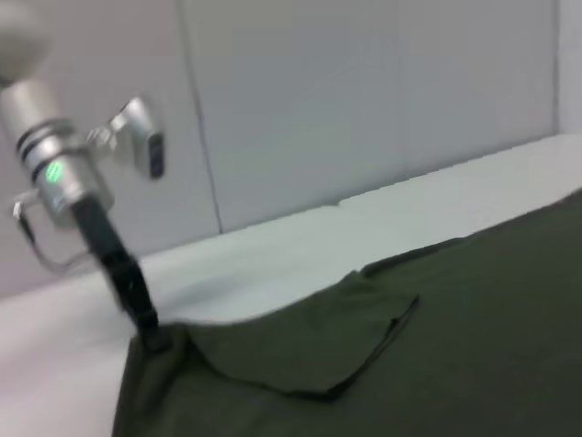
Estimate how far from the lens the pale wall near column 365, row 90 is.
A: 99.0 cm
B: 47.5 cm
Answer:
A
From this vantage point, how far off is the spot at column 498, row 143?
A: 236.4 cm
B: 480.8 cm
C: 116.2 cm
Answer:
C
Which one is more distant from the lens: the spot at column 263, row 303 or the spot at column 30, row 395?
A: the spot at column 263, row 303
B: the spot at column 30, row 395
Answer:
A
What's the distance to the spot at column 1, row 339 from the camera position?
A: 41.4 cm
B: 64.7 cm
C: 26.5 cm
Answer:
B
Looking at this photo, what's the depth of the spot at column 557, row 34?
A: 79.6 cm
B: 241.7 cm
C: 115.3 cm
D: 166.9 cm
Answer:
C
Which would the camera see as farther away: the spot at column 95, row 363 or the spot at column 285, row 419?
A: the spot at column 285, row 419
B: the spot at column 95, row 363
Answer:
B
